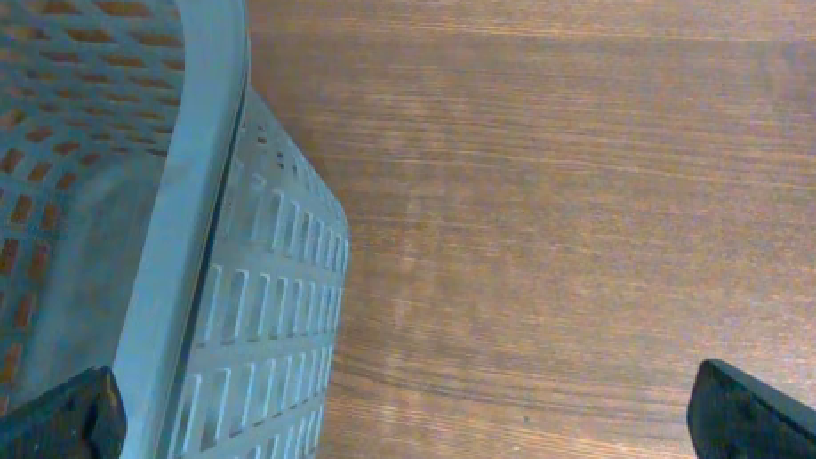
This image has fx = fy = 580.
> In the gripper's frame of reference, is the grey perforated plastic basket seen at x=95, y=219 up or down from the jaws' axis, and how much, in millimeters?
down: 146 millimeters
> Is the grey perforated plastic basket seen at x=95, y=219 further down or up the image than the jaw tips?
up
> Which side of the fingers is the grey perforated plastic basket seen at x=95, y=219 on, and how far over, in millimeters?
left: 249 millimeters
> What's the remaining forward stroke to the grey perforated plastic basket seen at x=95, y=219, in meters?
0.325 meters
